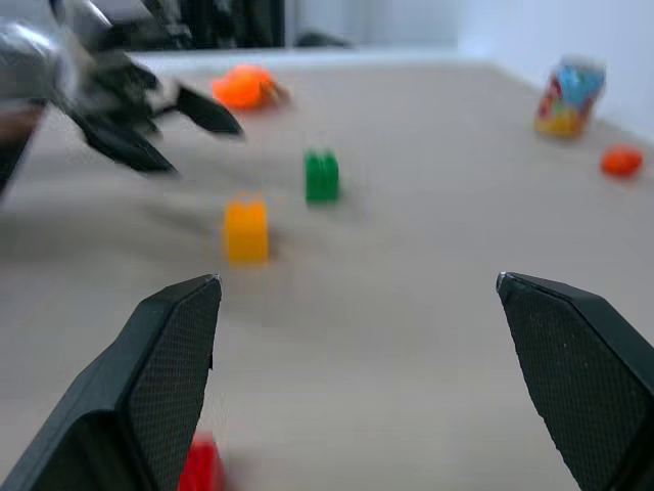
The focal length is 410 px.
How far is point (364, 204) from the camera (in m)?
0.380
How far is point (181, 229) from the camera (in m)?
0.336
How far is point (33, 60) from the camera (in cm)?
31.8
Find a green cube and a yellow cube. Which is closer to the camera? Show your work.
Green cube: pixel (321, 168), depth ≈ 35.4 cm
Yellow cube: pixel (246, 217), depth ≈ 28.9 cm
Depths: 28.9 < 35.4
Closer: yellow cube
